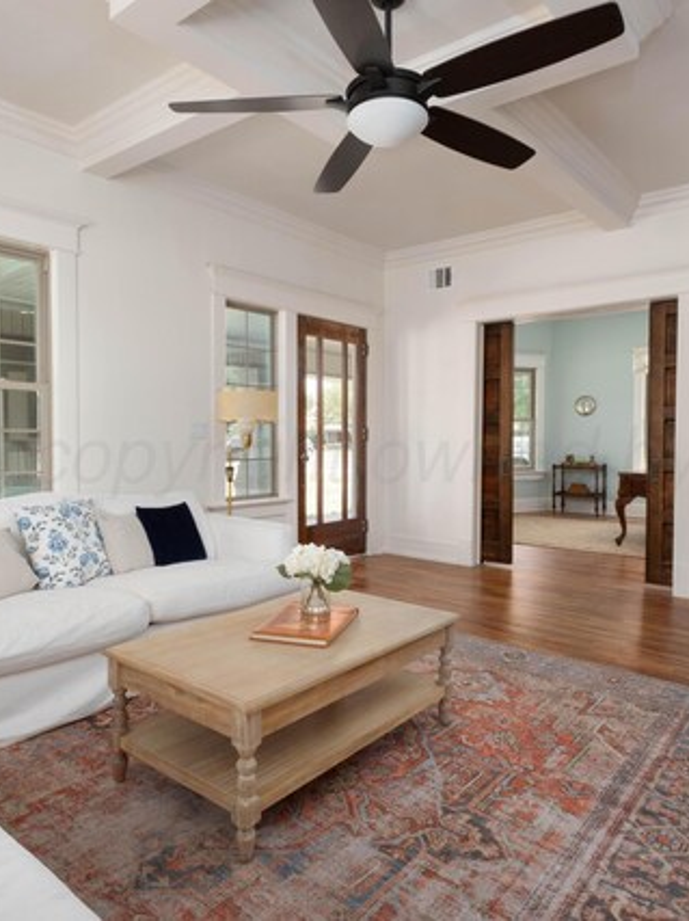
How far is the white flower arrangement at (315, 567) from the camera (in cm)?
242.0
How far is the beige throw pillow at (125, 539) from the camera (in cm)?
345.7
